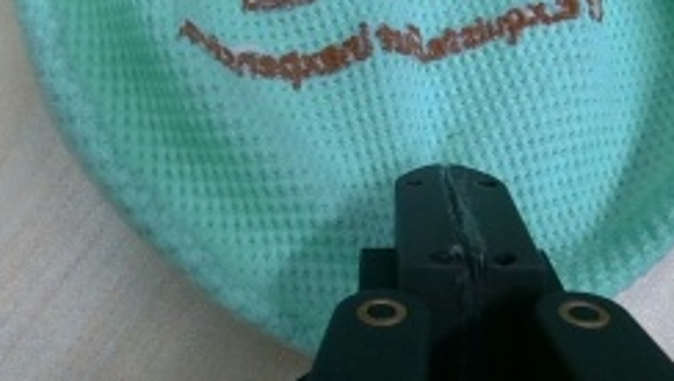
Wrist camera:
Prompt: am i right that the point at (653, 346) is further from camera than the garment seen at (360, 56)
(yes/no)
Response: No

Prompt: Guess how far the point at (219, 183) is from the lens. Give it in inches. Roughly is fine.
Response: 4 inches

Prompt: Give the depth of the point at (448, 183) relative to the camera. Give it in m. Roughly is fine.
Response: 0.09 metres

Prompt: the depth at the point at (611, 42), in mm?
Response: 107 millimetres

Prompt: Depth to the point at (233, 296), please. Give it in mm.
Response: 91 millimetres

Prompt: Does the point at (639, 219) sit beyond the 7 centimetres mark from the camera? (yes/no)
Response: Yes

